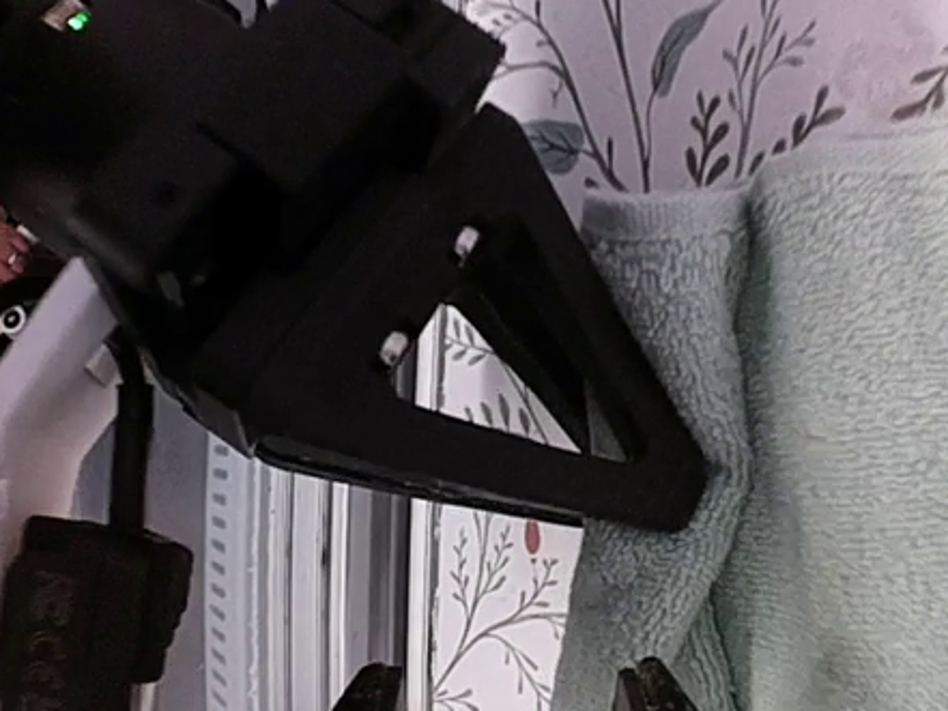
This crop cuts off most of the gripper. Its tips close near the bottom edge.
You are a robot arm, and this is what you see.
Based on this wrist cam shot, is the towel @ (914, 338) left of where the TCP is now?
Nope
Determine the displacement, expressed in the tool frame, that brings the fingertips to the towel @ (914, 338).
6.6 cm to the right; 3.9 cm up; 3.3 cm forward
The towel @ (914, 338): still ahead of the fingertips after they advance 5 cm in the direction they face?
Nope
